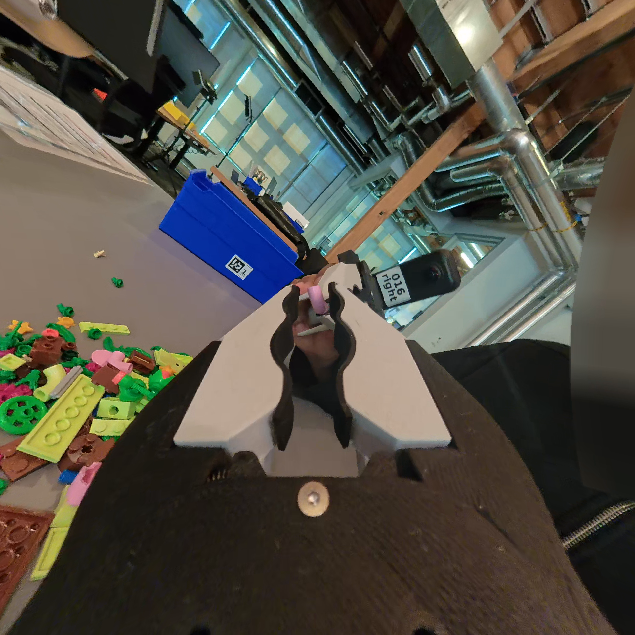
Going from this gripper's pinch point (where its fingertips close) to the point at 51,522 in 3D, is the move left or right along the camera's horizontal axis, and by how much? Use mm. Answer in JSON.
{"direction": "left", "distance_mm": 109}

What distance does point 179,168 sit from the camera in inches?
183.58

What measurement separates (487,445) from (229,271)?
1.575ft

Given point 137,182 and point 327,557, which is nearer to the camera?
point 327,557

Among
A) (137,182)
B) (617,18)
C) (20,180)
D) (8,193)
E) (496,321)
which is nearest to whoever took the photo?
(8,193)

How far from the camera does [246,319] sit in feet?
0.347

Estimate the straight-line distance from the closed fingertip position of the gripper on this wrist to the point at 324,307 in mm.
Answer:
11

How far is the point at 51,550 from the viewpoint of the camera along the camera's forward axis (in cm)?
10.6

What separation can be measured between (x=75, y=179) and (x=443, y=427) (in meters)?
0.488

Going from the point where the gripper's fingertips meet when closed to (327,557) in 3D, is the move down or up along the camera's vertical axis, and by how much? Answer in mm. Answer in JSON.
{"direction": "down", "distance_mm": 53}

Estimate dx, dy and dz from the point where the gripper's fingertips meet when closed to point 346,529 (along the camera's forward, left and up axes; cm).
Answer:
(-10.7, -0.5, -5.1)

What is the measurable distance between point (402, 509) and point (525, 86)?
352.4cm

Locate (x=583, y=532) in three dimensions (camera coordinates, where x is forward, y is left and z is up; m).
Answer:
(0.214, -0.214, -0.173)

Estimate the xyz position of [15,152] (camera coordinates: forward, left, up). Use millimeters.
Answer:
(288, 327, 178)

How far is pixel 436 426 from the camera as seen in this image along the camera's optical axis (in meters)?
0.067

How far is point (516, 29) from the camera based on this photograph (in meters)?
2.327

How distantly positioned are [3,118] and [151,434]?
1.636ft

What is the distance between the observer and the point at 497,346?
41.5 cm

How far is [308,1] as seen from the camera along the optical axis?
3536 millimetres

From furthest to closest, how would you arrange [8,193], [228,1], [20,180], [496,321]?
[228,1] > [496,321] > [20,180] > [8,193]

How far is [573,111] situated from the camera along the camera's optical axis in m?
2.466

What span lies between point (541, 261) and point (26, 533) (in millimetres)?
3820

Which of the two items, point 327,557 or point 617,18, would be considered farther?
point 617,18

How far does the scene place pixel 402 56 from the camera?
10.703ft

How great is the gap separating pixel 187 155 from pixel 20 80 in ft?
17.562

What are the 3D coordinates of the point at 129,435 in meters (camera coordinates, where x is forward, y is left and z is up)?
(0.065, 0.046, -0.029)

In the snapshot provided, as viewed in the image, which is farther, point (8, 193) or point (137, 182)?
point (137, 182)
